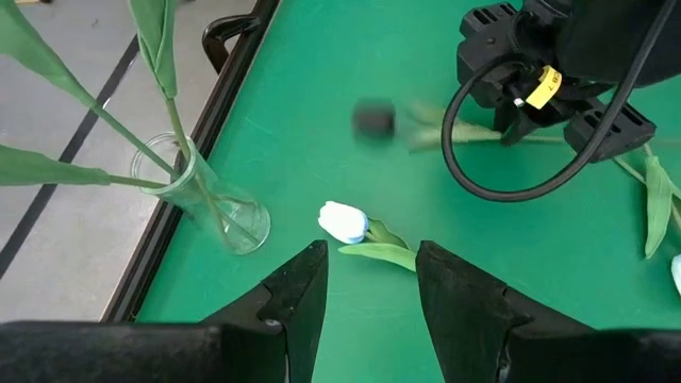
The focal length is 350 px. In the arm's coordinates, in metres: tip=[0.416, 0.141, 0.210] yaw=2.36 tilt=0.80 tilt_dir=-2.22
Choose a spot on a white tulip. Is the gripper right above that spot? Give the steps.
White tulip: at (344, 221)
Going straight down, the gripper lands at: (390, 322)
Error right in the image ≈ -0.039 m
Error up in the image ≈ 0.089 m
Image right, in the arm's axes = (cos(yaw), sin(yaw)) = (cos(2.36), sin(2.36)) = (-0.710, 0.704)
Image up, in the arm's axes = (-sin(yaw), cos(yaw)) = (-0.704, -0.710)
Move = error right × image right + error up × image up = -0.039 × (-0.710, 0.704) + 0.089 × (-0.704, -0.710) = (-0.035, -0.091) m
Goal = tip + move = (0.416, 0.141) + (-0.035, -0.091) = (0.381, 0.050) m
Distance to move = √((-0.035)² + (-0.091)²) = 0.097 m
Lined up (within 0.02 m)? 0.097 ≥ 0.02, so no
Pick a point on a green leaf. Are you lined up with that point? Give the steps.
Green leaf: at (384, 251)
Going straight down, the gripper lands at: (390, 322)
Error right in the image ≈ -0.001 m
Error up in the image ≈ 0.058 m
Image right, in the arm's axes = (cos(yaw), sin(yaw)) = (cos(2.36), sin(2.36)) = (-0.710, 0.704)
Image up, in the arm's axes = (-sin(yaw), cos(yaw)) = (-0.704, -0.710)
Move = error right × image right + error up × image up = -0.001 × (-0.710, 0.704) + 0.058 × (-0.704, -0.710) = (-0.040, -0.042) m
Goal = tip + move = (0.416, 0.141) + (-0.040, -0.042) = (0.376, 0.099) m
Distance to move = √((-0.040)² + (-0.042)²) = 0.058 m
Lined up (within 0.02 m)? 0.058 ≥ 0.02, so no
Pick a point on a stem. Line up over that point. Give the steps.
Stem: at (98, 110)
Going straight down, the gripper lands at: (390, 322)
Error right in the image ≈ -0.170 m
Error up in the image ≈ 0.110 m
Image right, in the arm's axes = (cos(yaw), sin(yaw)) = (cos(2.36), sin(2.36)) = (-0.710, 0.704)
Image up, in the arm's axes = (-sin(yaw), cos(yaw)) = (-0.704, -0.710)
Move = error right × image right + error up × image up = -0.170 × (-0.710, 0.704) + 0.110 × (-0.704, -0.710) = (0.043, -0.198) m
Goal = tip + move = (0.416, 0.141) + (0.043, -0.198) = (0.459, -0.057) m
Distance to move = √(0.043² + (-0.198)²) = 0.203 m
Lined up to begin with (within 0.02 m)? 0.203 ≥ 0.02, so no
